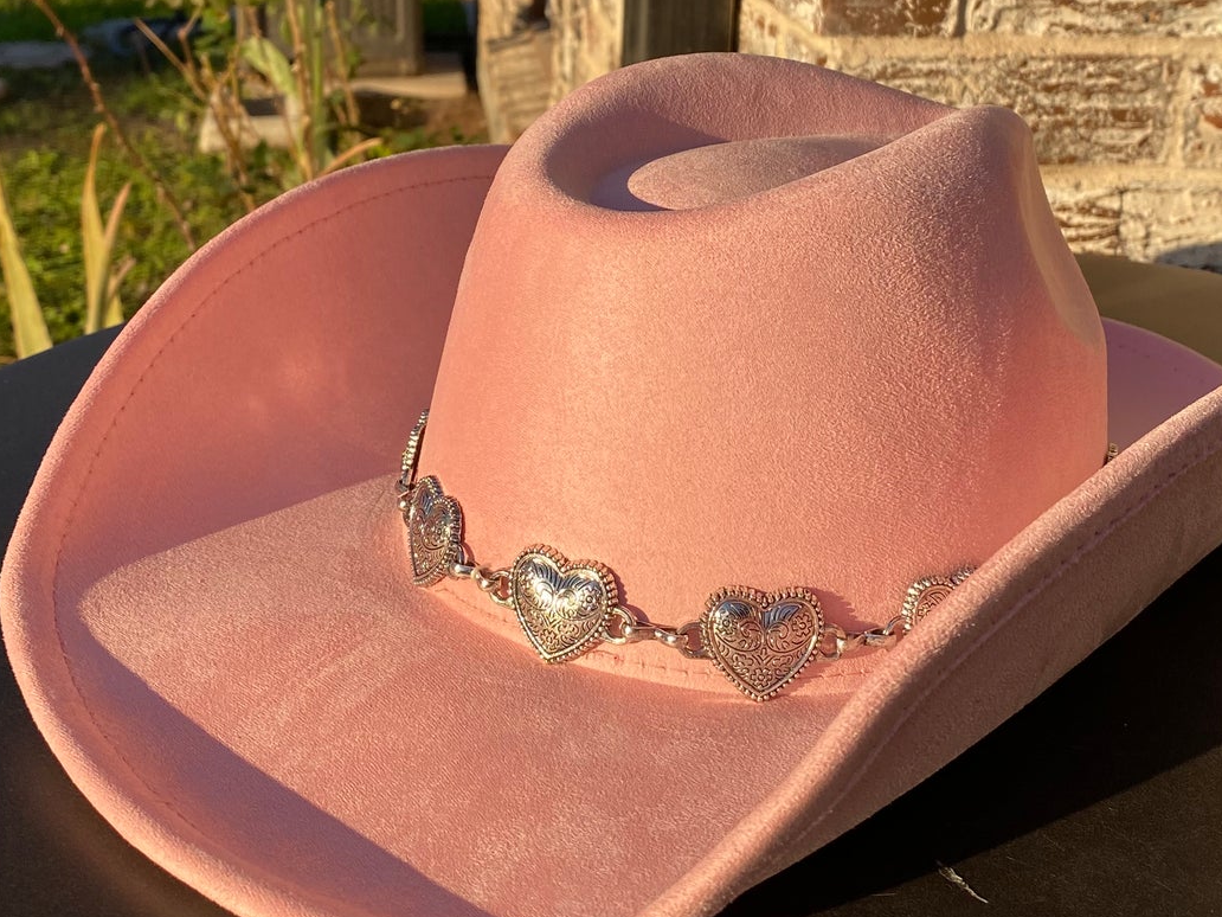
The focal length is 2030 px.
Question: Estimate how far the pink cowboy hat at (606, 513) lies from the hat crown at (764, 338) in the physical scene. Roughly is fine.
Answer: 6 centimetres

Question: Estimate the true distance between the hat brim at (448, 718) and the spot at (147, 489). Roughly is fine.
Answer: About 13 centimetres.

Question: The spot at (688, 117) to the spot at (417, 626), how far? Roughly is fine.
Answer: Close to 20 centimetres.

